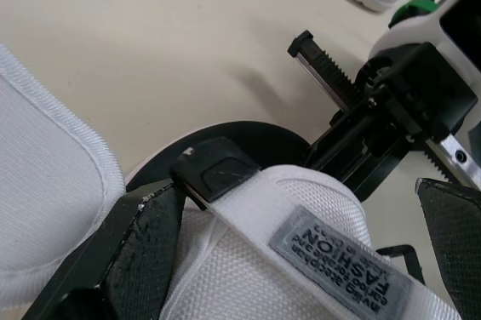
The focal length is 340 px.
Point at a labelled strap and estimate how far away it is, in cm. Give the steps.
Position in the image: (396, 314)
Endpoints: (327, 308), (372, 250)
Apparent size = √((372 − 327)² + (308 − 250)²) = 73 px
Real size ≈ 1.9 cm
Distance from the camera = focal length × real size ÷ apparent size = 340 × 1.9 ÷ 73 = 8.8 cm
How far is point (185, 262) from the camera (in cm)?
9.0
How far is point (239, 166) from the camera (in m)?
0.10
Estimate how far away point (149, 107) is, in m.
0.15
